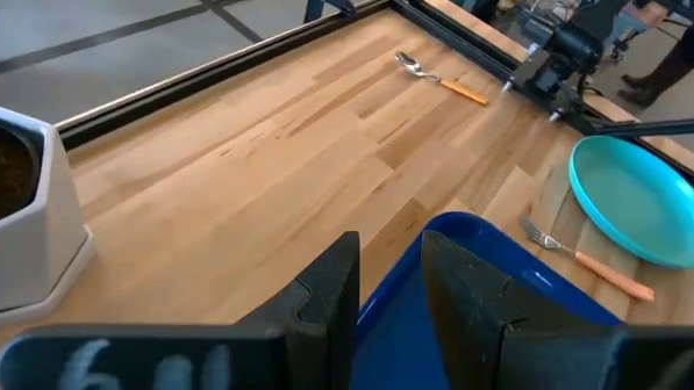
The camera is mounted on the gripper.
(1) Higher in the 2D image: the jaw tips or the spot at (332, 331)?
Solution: In the 2D image, the jaw tips appear higher than the spot at (332, 331).
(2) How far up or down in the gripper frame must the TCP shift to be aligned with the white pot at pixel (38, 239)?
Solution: Move the gripper 2.9 inches down.
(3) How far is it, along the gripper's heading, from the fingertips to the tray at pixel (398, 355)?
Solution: Estimated 8.1 inches.
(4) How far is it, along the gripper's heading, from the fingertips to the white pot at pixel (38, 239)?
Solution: Estimated 5.5 inches.
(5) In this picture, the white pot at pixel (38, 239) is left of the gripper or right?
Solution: Left.
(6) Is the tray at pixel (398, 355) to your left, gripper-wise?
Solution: Nope.
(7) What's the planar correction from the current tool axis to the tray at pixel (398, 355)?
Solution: It's 1.1 inches right and 9.5 inches down in the gripper's frame.
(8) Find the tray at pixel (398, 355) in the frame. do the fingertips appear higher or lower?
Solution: The fingertips are higher in the frame.
